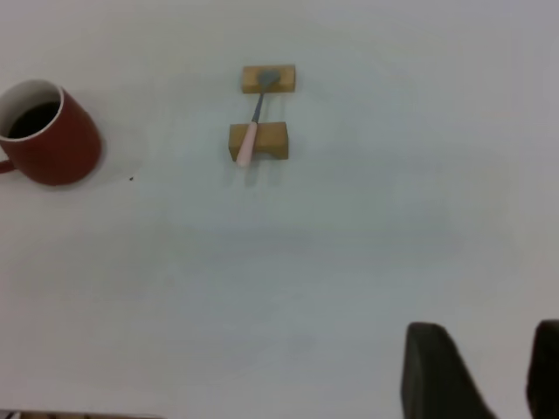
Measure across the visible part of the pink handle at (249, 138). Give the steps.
Physical size ≈ 4.9 cm
Endpoints: (241, 165), (255, 123)
Size in pixels = √((255 - 241)² + (165 - 123)²) = 44 px
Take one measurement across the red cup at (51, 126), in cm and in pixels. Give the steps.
Physical size ≈ 10.6 cm
Endpoints: (51, 83), (51, 184)
Size in pixels = 184 - 83 = 101 px
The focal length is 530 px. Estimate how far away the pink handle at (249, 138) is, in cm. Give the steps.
Distance = focal length × physical size / size in pixels = 530 × 4.9 / 44 = 59.0 cm
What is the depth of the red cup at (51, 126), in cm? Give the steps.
Distance = focal length × physical size / size in pixels = 530 × 10.6 / 101 = 55.6 cm
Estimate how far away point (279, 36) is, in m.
0.663
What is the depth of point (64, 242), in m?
0.555
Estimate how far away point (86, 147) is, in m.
0.571
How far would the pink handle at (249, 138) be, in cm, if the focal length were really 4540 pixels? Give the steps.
Distance = focal length × physical size / size in pixels = 4540 × 4.9 / 44 = 505.6 cm
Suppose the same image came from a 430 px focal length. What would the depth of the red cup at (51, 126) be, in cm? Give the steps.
Distance = focal length × physical size / size in pixels = 430 × 10.6 / 101 = 45.1 cm
